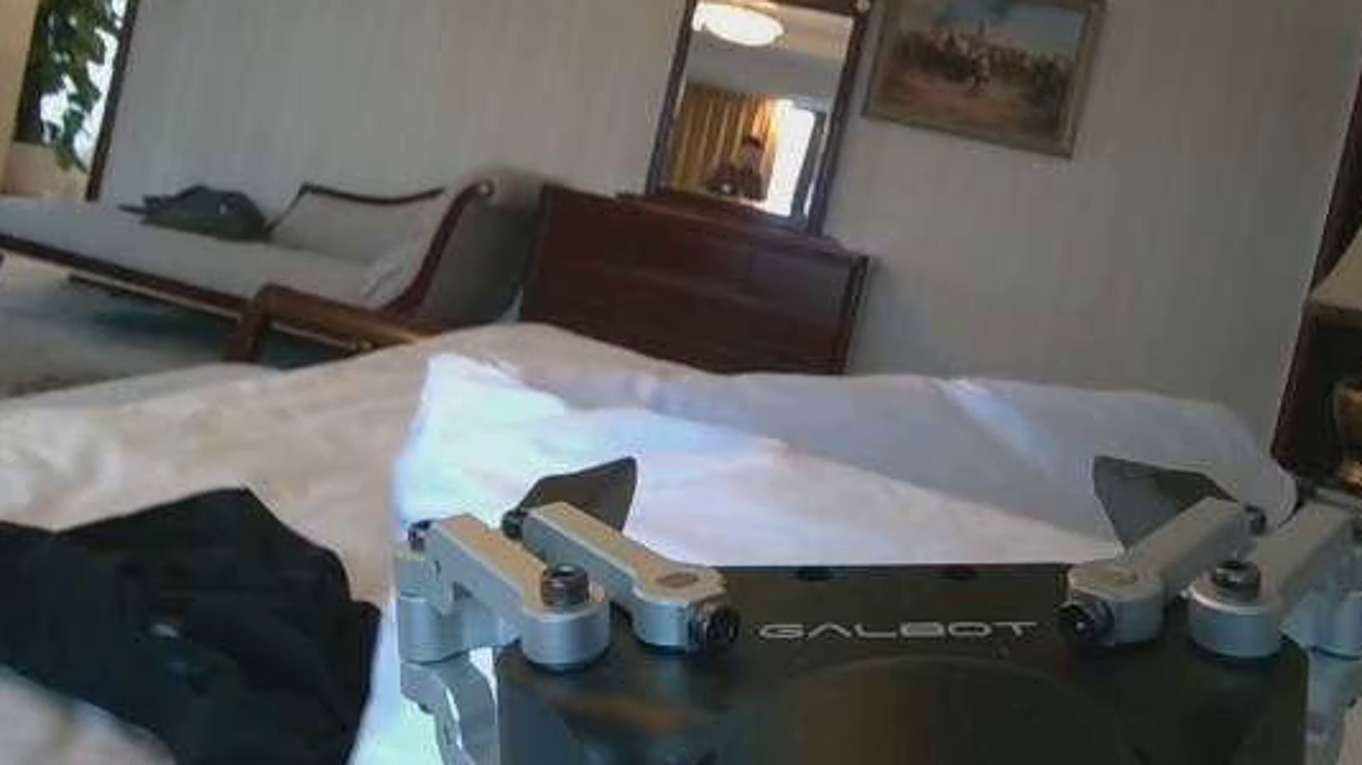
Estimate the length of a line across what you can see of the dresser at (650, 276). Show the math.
True size ~ 110.3 cm
Opposite edges: (534, 254), (855, 315)
Size in pixels = sqrt((855 - 534)**2 + (315 - 254)**2) = 327 px
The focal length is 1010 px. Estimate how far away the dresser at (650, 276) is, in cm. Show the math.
Depth = focal length * true size / size in pixels = 1010 * 110.3 / 327 = 340.7 cm
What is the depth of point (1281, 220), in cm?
350.8
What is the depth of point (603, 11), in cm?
381.5
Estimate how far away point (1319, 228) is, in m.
3.491
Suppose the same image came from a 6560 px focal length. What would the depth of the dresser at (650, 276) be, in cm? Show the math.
Depth = focal length * true size / size in pixels = 6560 * 110.3 / 327 = 2212.7 cm
